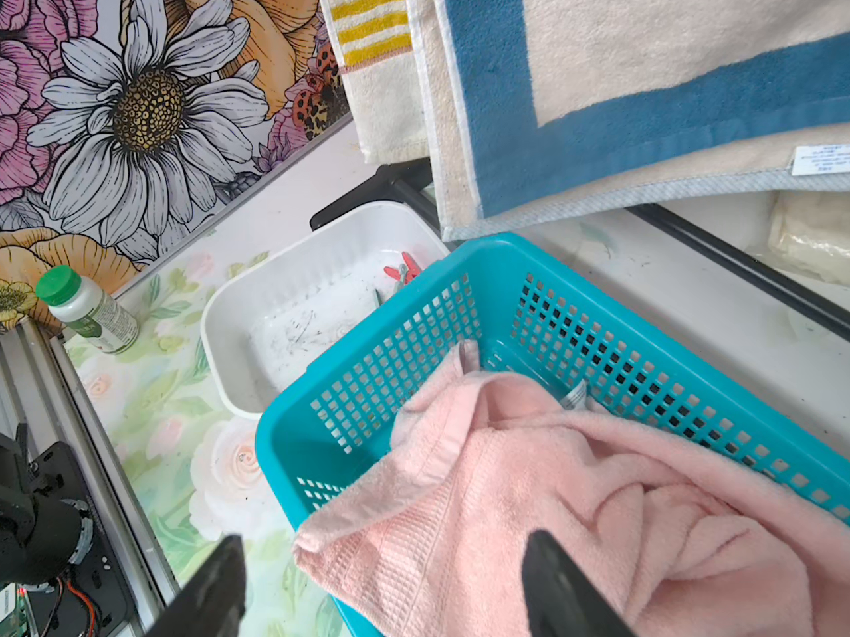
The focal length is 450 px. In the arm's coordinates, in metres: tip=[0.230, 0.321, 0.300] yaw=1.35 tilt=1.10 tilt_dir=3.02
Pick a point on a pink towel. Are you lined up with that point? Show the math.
Pink towel: at (747, 586)
Where the gripper would land if lowered straight down: (457, 611)
Gap right in the picture ~ 0.159 m
Gap up in the picture ~ 0.010 m
Picture right, in the arm's axes = (cos(yaw), sin(yaw)) = (cos(1.35), sin(1.35)) = (0.219, 0.976)
Picture up, in the arm's axes = (-sin(yaw), cos(yaw)) = (-0.976, 0.219)
Move = gap right * picture right + gap up * picture up = 0.159 * (0.219, 0.976) + 0.010 * (-0.976, 0.219) = (0.025, 0.157) m
New position = tip + move = (0.230, 0.321) + (0.025, 0.157) = (0.255, 0.478) m
Length of the move = sqrt(0.025**2 + 0.157**2) = 0.159 m
Lined up (within 0.02 m)? 0.159 >= 0.02, so no
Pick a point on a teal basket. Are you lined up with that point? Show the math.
Teal basket: at (498, 293)
Where the gripper would land if lowered straight down: (457, 611)
Gap right in the picture ~ 0.055 m
Gap up in the picture ~ 0.218 m
Picture right, in the arm's axes = (cos(yaw), sin(yaw)) = (cos(1.35), sin(1.35)) = (0.219, 0.976)
Picture up, in the arm's axes = (-sin(yaw), cos(yaw)) = (-0.976, 0.219)
Move = gap right * picture right + gap up * picture up = 0.055 * (0.219, 0.976) + 0.218 * (-0.976, 0.219) = (-0.201, 0.101) m
New position = tip + move = (0.230, 0.321) + (-0.201, 0.101) = (0.029, 0.422) m
Length of the move = sqrt((-0.201)**2 + 0.101**2) = 0.225 m
Lined up (within 0.02 m)? 0.225 >= 0.02, so no
